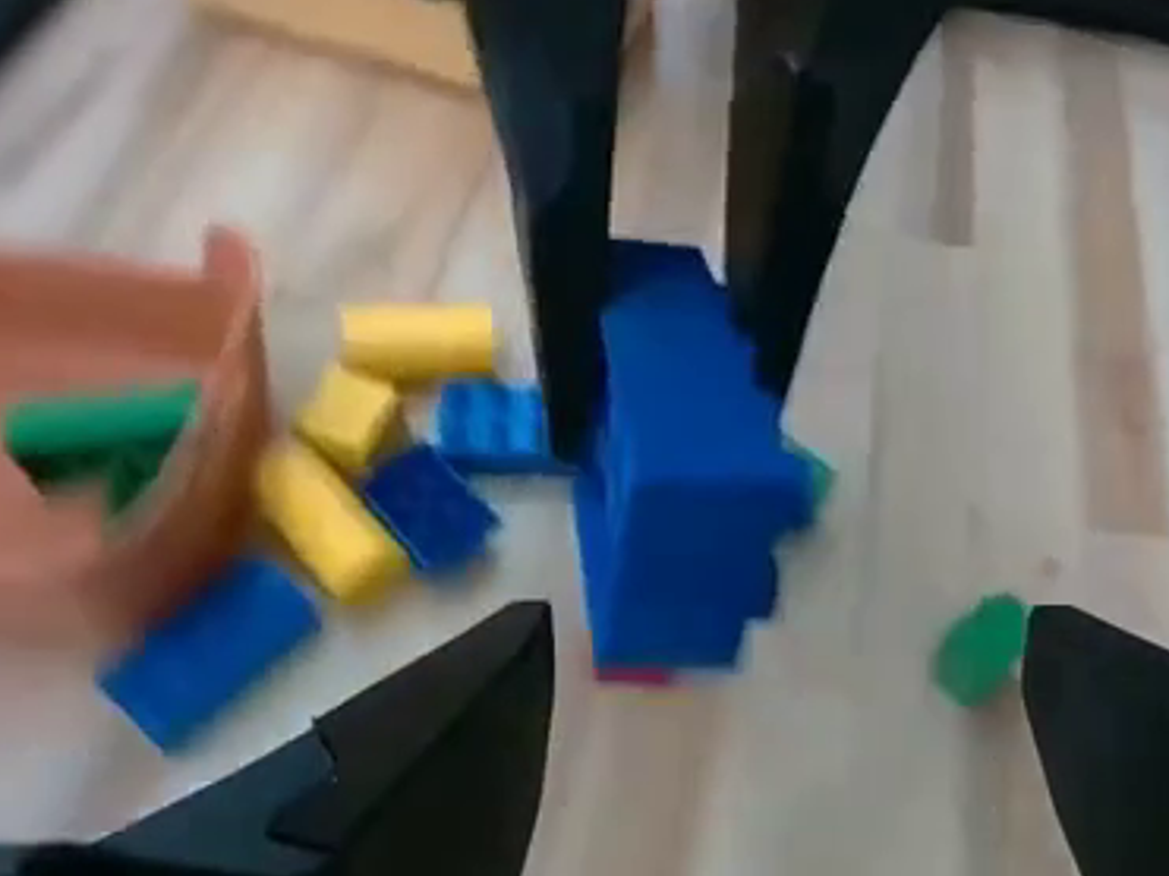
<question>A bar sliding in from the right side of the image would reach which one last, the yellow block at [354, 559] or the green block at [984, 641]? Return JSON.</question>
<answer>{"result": "the yellow block"}</answer>
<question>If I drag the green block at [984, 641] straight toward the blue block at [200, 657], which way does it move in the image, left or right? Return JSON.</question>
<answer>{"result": "left"}</answer>
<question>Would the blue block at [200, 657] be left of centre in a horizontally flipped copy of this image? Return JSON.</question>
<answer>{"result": "no"}</answer>
